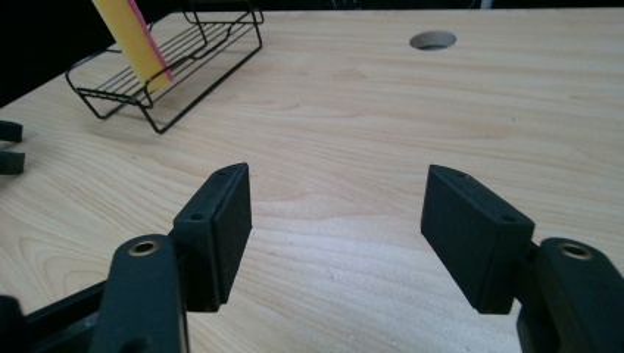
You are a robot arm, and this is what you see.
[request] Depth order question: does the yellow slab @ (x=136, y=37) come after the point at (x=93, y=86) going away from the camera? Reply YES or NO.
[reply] NO.
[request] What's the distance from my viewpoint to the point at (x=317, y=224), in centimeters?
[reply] 21.3 centimeters.
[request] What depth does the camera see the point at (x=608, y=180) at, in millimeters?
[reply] 194 millimeters.
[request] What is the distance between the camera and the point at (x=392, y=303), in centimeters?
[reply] 17.0 centimeters.
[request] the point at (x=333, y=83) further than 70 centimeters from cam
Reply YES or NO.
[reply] NO.
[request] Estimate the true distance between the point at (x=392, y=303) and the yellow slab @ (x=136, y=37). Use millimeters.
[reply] 308 millimeters.
